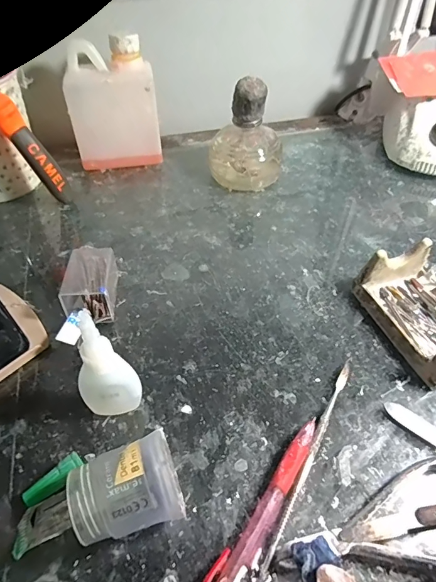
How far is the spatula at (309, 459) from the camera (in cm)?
24.1
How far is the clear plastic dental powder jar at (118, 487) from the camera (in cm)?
20.7
